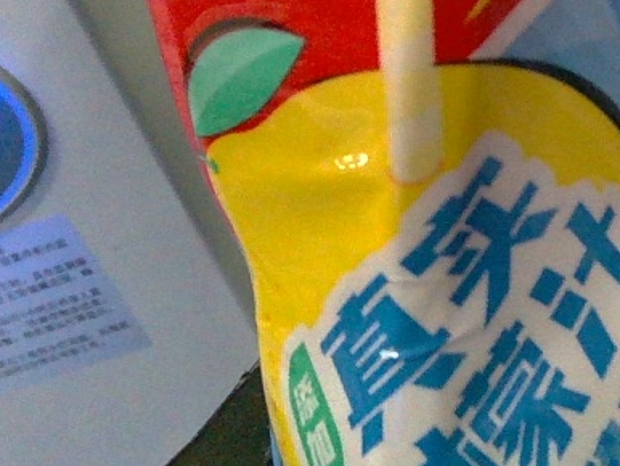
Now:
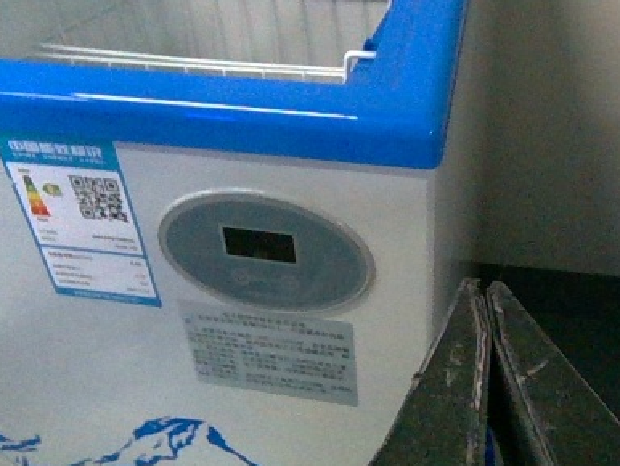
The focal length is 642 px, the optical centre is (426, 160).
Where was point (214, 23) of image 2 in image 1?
hidden
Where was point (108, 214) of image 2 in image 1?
out of view
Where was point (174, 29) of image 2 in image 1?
hidden
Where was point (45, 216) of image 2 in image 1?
out of view
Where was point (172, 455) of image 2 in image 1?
out of view
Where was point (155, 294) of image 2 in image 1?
out of view
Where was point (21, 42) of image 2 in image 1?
out of view
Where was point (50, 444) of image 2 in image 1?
out of view
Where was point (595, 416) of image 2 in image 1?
on the gripper
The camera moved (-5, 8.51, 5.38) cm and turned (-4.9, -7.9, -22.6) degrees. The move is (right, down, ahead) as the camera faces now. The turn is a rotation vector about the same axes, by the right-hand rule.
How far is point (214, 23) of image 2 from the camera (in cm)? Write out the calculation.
Same point in image 1: hidden, so can't triangulate
Estimated depth ≈ 88.3 cm
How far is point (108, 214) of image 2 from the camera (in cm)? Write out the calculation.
Same point in image 1: out of view, so can't triangulate
Estimated depth ≈ 33.3 cm
